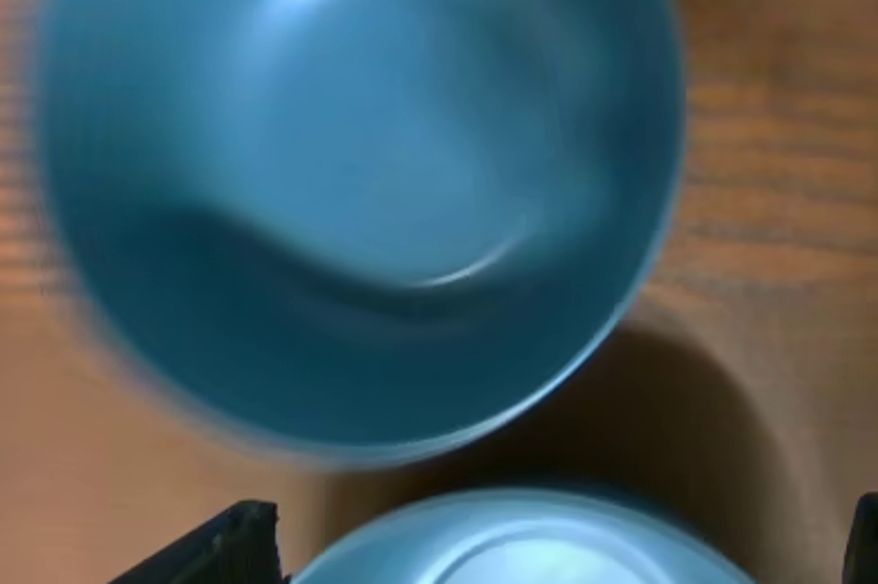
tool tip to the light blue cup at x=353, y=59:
19 centimeters
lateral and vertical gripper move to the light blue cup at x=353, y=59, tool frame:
6 centimeters left, 3 centimeters up
